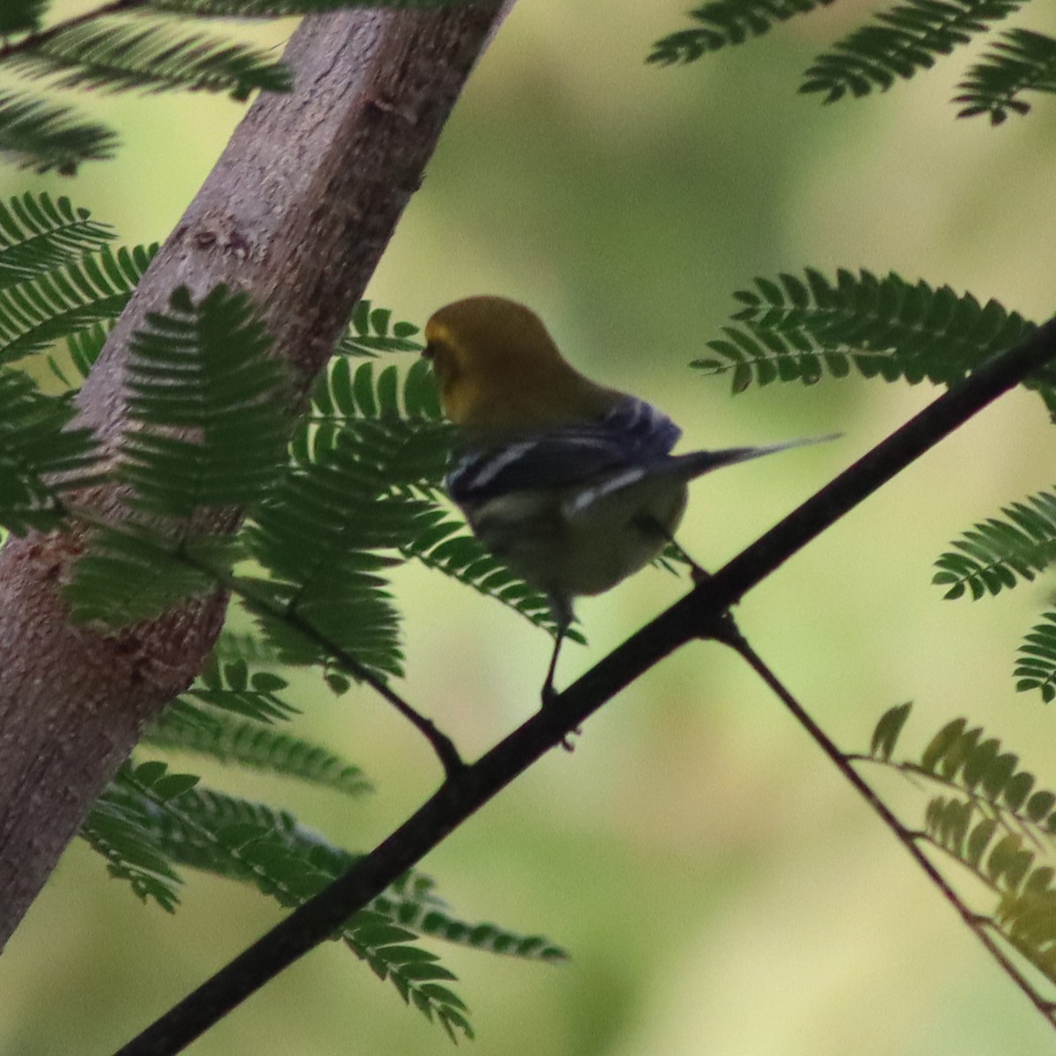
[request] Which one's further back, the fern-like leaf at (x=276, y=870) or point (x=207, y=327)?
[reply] fern-like leaf at (x=276, y=870)
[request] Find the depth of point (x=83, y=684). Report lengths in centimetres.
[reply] 37.3
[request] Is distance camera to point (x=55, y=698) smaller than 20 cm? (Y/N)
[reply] N
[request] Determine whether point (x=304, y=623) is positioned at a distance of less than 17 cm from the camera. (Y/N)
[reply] N
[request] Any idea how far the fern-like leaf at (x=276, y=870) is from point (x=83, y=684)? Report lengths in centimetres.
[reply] 4.7
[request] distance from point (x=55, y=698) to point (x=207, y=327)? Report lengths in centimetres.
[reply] 10.9
